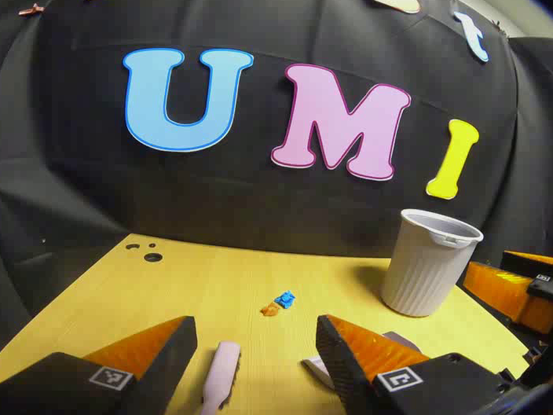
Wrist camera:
how far away is pixel (x=180, y=170) from the camera in this shot 57.8 centimeters
Give me the depth of pixel (x=124, y=91). 46.4 centimeters
Checking: how far is pixel (x=184, y=163) from my camera right now? 56.9 centimeters
What depth does the camera see pixel (x=336, y=131) at? 56.3 centimeters
Can you tell how far pixel (x=424, y=53) is from the camera? 49.6 centimeters
Now find how far pixel (x=424, y=53) is from pixel (x=209, y=77). 61.1 centimeters
Distance of pixel (x=303, y=251) relative to pixel (x=180, y=170)? 42.7 centimeters
